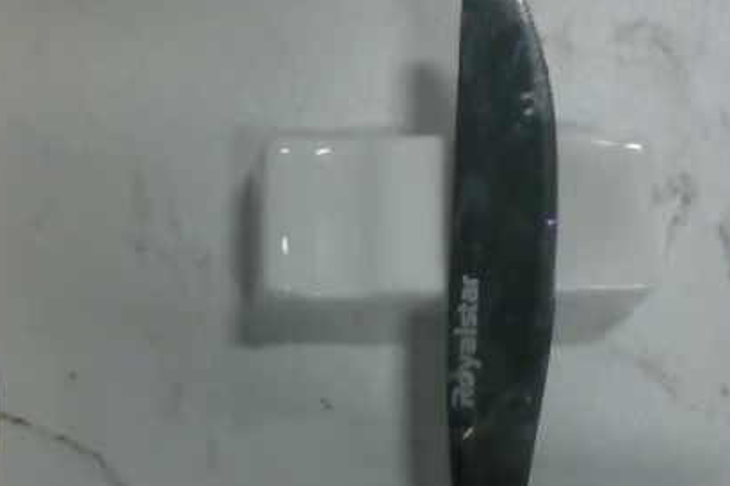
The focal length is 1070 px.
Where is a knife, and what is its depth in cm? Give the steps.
Position in the image: (502, 214)
Edge pixels: (447, 349), (547, 352)
Apparent size = sqrt((547 - 447)^2 + (352 - 349)^2) = 100 px
Actual size: about 1.8 cm
Depth = focal length * actual size / apparent size = 1070 * 1.8 / 100 = 19.3 cm
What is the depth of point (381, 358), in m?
0.22
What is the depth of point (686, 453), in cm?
21.3
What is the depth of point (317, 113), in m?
0.22
